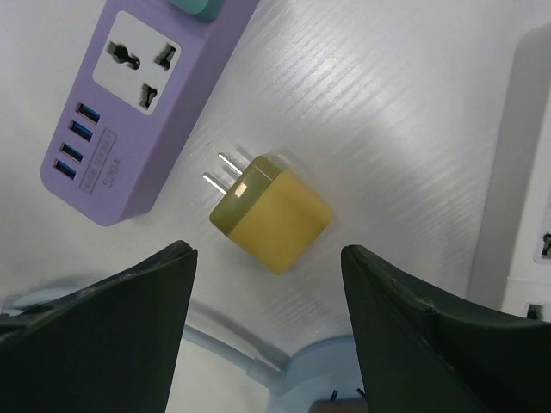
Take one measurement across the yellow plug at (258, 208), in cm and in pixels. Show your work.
True size ~ 4.2 cm
Opposite edges: (233, 242), (288, 169)
Size in pixels = sqrt((288 - 233)**2 + (242 - 169)**2) = 91 px
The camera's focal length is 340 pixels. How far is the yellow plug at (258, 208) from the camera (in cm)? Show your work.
Distance = focal length * true size / size in pixels = 340 * 4.2 / 91 = 15.7 cm
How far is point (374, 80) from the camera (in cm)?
15.6
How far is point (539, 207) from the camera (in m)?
0.13
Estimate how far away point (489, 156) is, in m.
0.15
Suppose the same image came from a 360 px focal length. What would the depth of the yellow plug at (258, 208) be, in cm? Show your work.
Distance = focal length * true size / size in pixels = 360 * 4.2 / 91 = 16.6 cm
